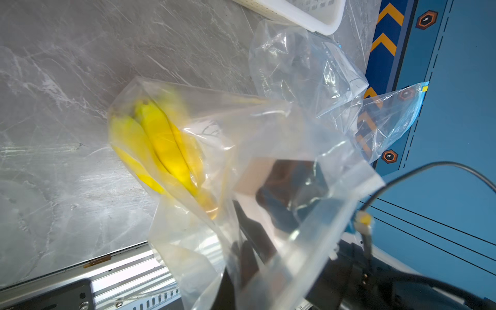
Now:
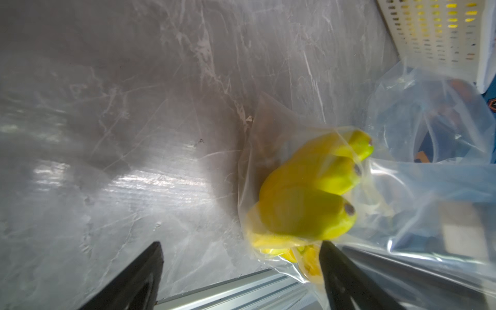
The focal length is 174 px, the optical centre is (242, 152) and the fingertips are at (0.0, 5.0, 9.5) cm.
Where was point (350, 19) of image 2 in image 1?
[188, 12]
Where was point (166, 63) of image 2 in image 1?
[24, 104]
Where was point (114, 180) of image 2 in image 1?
[23, 184]
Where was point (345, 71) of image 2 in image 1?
[206, 53]
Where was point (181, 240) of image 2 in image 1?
[101, 212]
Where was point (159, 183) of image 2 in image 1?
[60, 179]
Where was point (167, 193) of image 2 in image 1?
[71, 184]
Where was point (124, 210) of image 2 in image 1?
[42, 201]
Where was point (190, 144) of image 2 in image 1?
[73, 149]
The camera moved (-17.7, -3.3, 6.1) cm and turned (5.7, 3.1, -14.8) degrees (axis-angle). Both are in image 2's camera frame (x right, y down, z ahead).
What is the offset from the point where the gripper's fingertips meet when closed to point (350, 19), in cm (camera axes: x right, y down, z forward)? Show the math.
In image 1: (188, 12)
Lens distortion: small
Without the rotation = (188, 12) rotated by (-5.7, -3.1, 14.8) degrees = (215, 27)
Parallax in x = 215 - 350 = -135 px
Pixels from centre = 215 - 242 = -27 px
Depth = (focal length * move right - pixels from centre * move ahead) / parallax = (174 * (-17.7) - (-27) * 6.1) / (-135) = (-3079.8 - (-164.7)) / (-135) = -2915.1 / (-135) = 21.6 cm
Right of the camera: about 13.5 cm
Down from the camera: about -15.5 cm
Offset = (right, down, depth) - fingertips = (13.5, -15.5, 21.6) - (0.0, 5.0, 9.5) = (13.5, -20.5, 12.1) cm
Between the fingers? no
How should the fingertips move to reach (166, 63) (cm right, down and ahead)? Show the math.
In image 1: (24, 104)
Lens distortion: small
Without the rotation = (24, 104) rotated by (-5.7, -3.1, 14.8) degrees = (26, 63)
Parallax in x = 26 - 166 = -140 px
Pixels from centre = 26 - 242 = -216 px
Depth = (focal length * move right - pixels from centre * move ahead) / parallax = (174 * (-17.7) - (-216) * 6.1) / (-140) = (-3079.8 - (-1317.6)) / (-140) = -1762.2 / (-140) = 12.6 cm
Right of the camera: about -5.5 cm
Down from the camera: about -6.0 cm
Offset = (right, down, depth) - fingertips = (-5.5, -6.0, 12.6) - (0.0, 5.0, 9.5) = (-5.5, -11.0, 3.1) cm
Between the fingers? no
